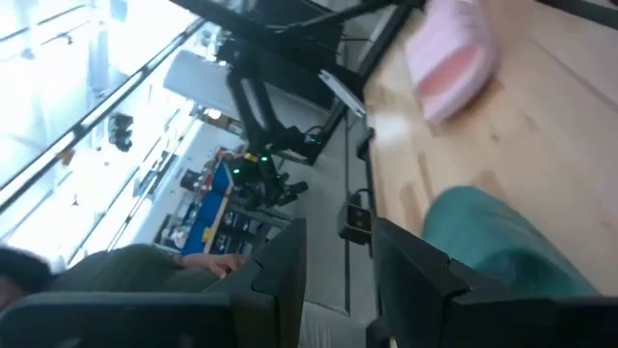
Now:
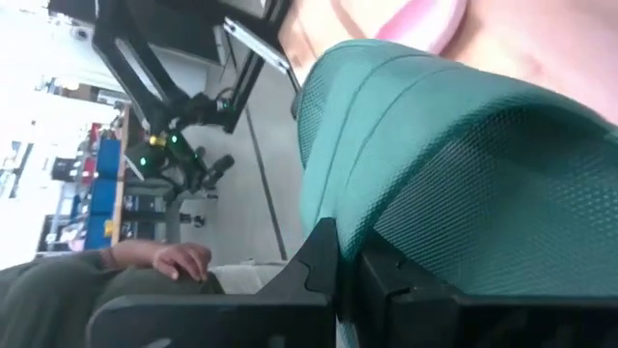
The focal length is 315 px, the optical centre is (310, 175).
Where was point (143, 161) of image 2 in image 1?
[236, 171]
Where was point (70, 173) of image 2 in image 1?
[194, 184]
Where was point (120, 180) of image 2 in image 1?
[226, 196]
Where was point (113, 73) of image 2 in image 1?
[234, 103]
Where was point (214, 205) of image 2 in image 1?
hidden
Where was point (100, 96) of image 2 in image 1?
[232, 126]
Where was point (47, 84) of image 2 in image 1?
[198, 111]
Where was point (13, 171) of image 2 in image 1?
[156, 173]
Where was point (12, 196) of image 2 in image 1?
[150, 193]
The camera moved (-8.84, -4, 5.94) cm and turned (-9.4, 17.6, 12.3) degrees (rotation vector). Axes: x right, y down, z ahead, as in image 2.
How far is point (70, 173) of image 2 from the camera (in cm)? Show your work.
In image 1: (194, 184)
Lens distortion: small
Without the rotation = (194, 184) rotated by (9.4, -17.6, -12.3) degrees = (66, 170)
Disparity in x = 66 − 70 = -4 px, too small to triangulate
Depth ≈ 394.1 cm
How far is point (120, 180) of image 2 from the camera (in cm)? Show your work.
In image 1: (226, 196)
Lens distortion: small
Without the rotation = (226, 196) rotated by (9.4, -17.6, -12.3) degrees = (112, 175)
Disparity in x = 112 − 120 = -8 px, too small to triangulate
Depth ≈ 284.7 cm
